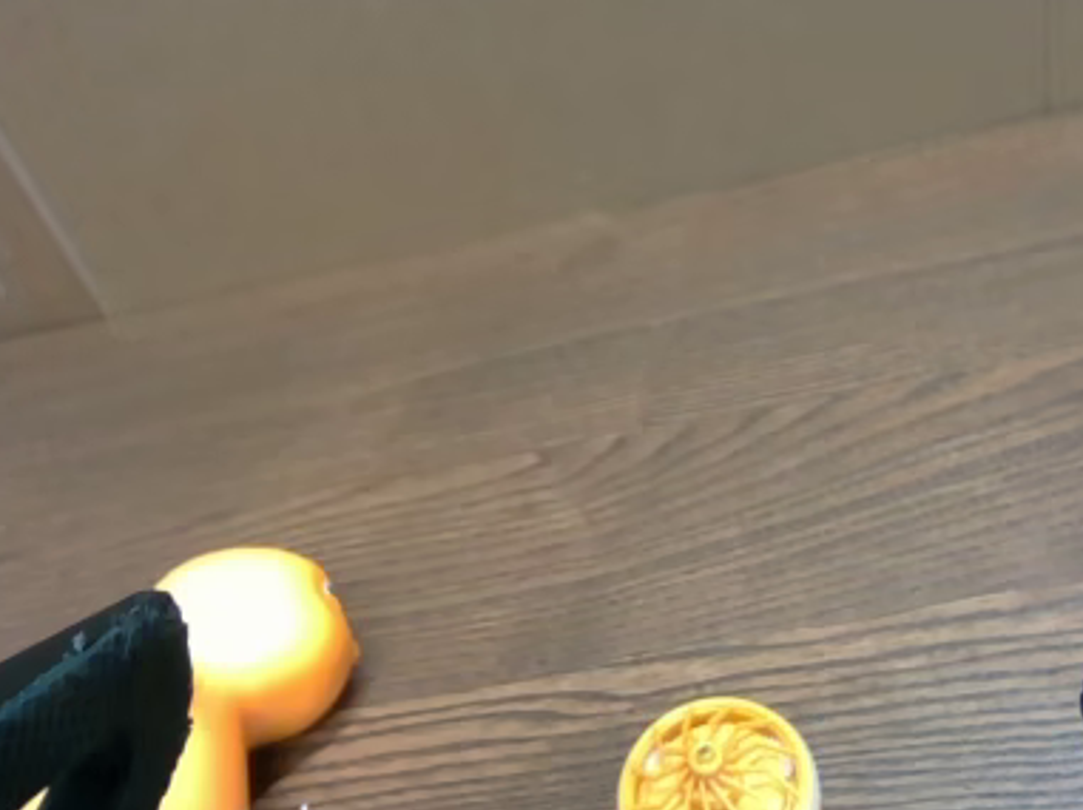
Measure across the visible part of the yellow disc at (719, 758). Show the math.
True size: about 4.8 cm
Opposite edges: (626, 758), (811, 758)
Size in pixels = 811 - 626 = 185 px
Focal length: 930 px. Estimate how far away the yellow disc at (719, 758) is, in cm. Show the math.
Distance = focal length * true size / size in pixels = 930 * 4.8 / 185 = 24.1 cm
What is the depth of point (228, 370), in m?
0.547
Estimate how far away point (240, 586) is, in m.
0.289
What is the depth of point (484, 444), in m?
0.422
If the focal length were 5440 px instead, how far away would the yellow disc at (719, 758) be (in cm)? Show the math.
Distance = focal length * true size / size in pixels = 5440 * 4.8 / 185 = 141.1 cm
